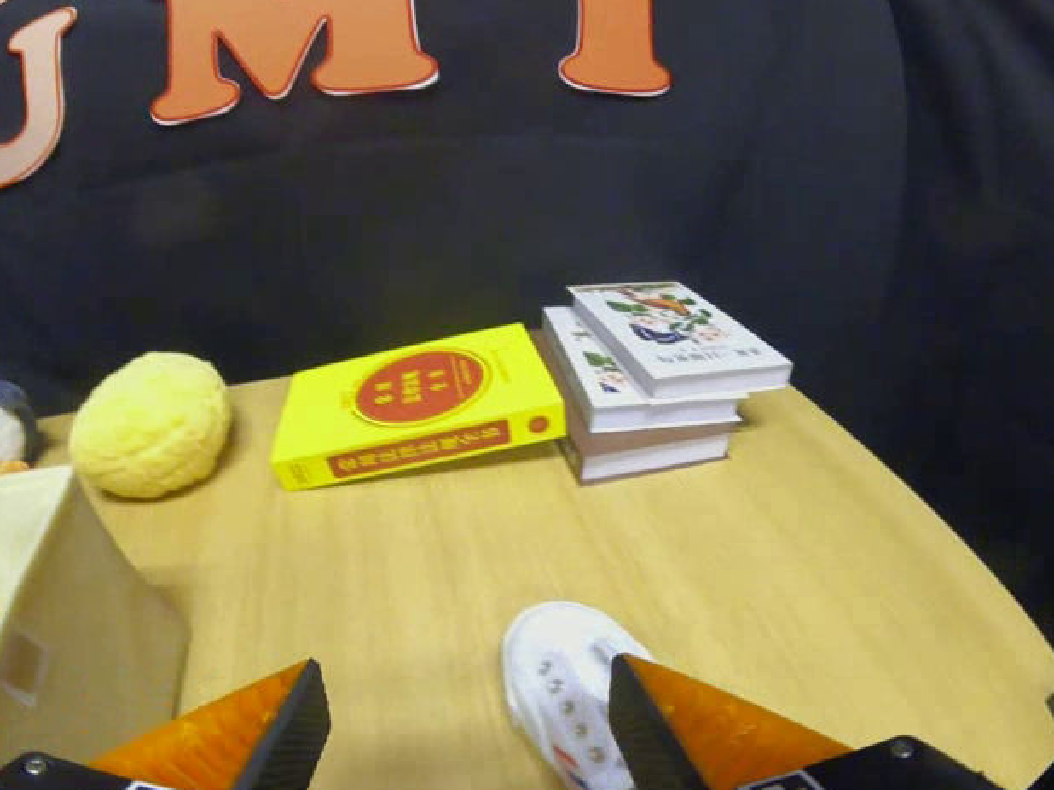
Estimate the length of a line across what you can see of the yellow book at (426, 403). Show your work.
Real size ≈ 26.1 cm
Edge pixels: (274, 435), (552, 378)
Size in pixels = √((552 − 274)² + (435 − 378)²) = 284 px
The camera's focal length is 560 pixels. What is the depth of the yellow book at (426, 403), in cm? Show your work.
Distance from the camera = focal length × real size ÷ size in pixels = 560 × 26.1 ÷ 284 = 51.5 cm
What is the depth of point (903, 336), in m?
0.79
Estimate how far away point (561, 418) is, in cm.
47.4
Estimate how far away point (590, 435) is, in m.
0.47
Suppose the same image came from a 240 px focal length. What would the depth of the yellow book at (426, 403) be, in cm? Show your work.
Distance from the camera = focal length × real size ÷ size in pixels = 240 × 26.1 ÷ 284 = 22.1 cm
